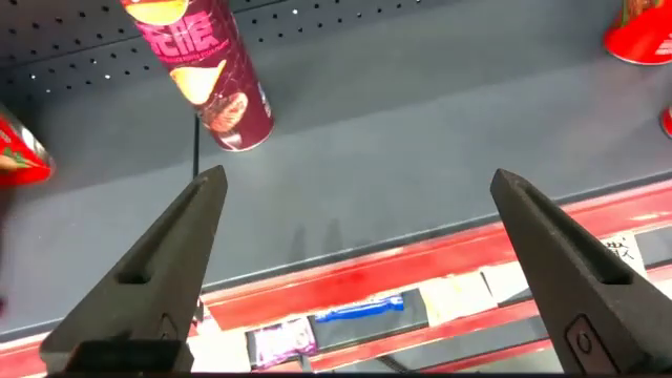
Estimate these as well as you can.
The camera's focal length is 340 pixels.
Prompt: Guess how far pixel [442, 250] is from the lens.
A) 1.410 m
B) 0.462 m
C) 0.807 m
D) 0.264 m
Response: D

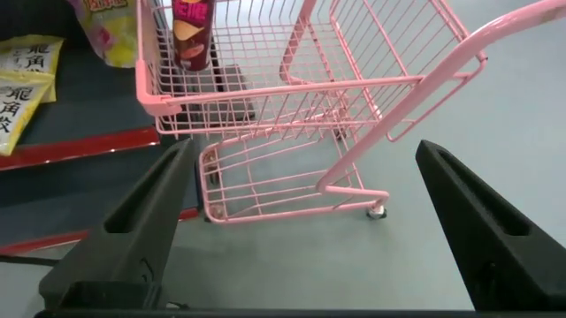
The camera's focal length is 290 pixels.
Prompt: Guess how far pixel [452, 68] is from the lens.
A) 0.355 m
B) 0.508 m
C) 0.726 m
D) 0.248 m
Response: A

